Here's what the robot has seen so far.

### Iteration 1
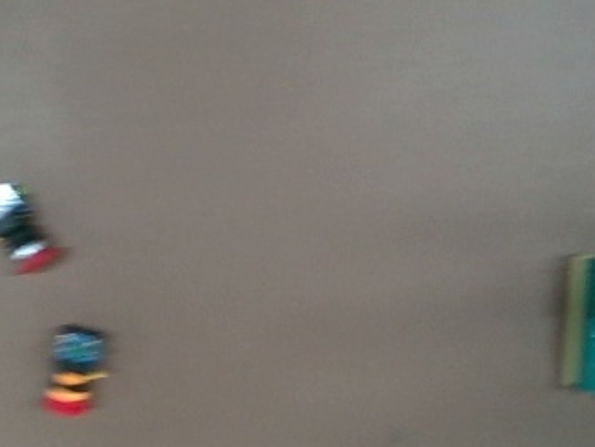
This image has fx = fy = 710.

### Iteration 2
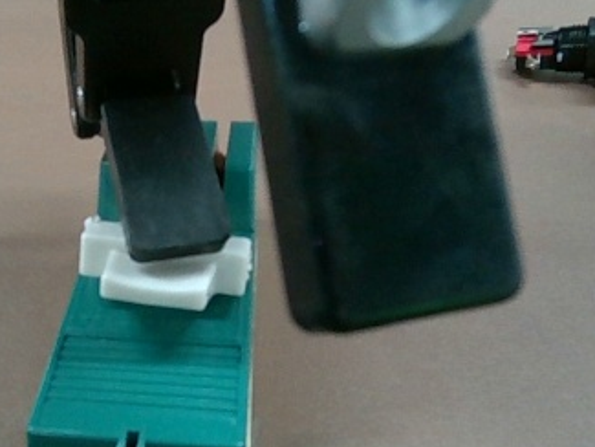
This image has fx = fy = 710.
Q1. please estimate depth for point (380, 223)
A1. 9.1 cm

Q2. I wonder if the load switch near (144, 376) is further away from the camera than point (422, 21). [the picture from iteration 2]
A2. yep

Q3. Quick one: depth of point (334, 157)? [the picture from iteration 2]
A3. 8.9 cm

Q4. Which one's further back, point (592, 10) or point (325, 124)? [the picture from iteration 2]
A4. point (592, 10)

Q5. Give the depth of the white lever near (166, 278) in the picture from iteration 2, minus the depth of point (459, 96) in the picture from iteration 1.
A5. -50.1 cm

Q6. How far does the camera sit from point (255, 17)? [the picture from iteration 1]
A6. 61.5 cm

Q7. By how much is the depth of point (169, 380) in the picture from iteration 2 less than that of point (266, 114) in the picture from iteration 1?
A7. 48.2 cm

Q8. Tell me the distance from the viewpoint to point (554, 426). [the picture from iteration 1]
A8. 69.9 cm

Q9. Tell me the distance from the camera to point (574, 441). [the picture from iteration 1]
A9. 70.4 cm

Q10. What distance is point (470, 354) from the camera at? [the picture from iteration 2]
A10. 20.1 cm

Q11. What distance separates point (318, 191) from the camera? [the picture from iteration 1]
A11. 64.0 cm

